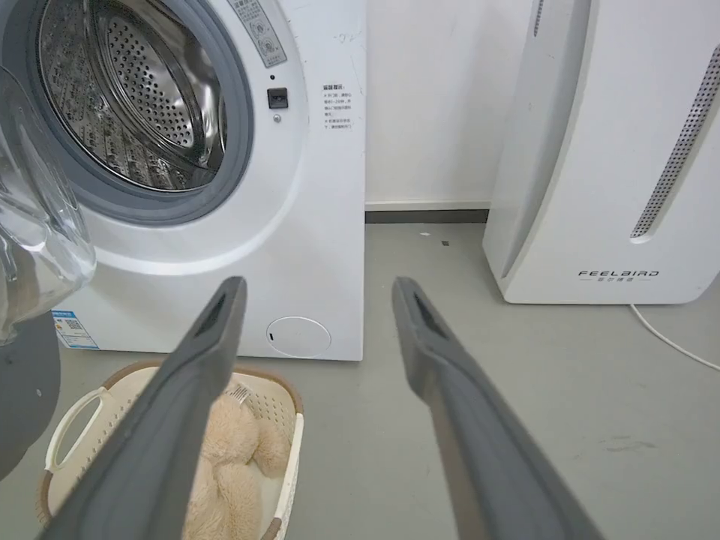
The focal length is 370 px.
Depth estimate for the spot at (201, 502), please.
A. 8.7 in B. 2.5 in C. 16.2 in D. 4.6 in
C.
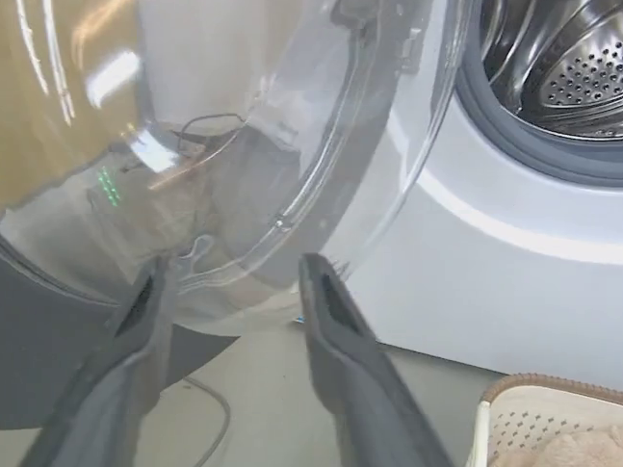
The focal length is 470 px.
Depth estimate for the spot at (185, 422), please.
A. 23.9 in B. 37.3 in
A.
